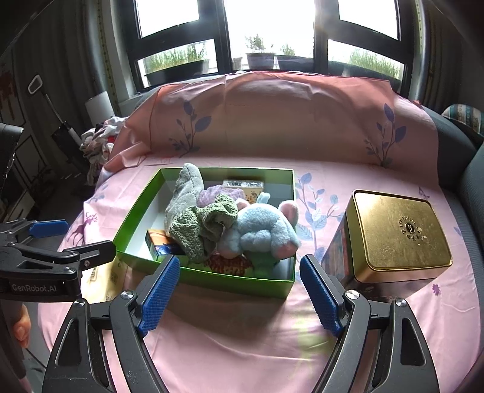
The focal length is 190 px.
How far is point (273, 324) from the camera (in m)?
0.21
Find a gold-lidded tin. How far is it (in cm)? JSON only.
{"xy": [389, 246], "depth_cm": 12.1}
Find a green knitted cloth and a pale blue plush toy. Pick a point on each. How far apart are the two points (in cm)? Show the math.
Green knitted cloth: at (197, 228), depth ≈ 22.7 cm
Pale blue plush toy: at (263, 228), depth ≈ 21.0 cm
Difference in the image plane ≈ 7.9 cm
Depth difference = 22.7 - 21.0 = 1.7 cm
Straight-line distance = √(difference in the image plane² + depth difference²) = √(7.9² + 1.7²) = 8.1 cm
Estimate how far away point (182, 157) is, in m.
0.52
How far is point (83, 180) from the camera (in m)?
1.09
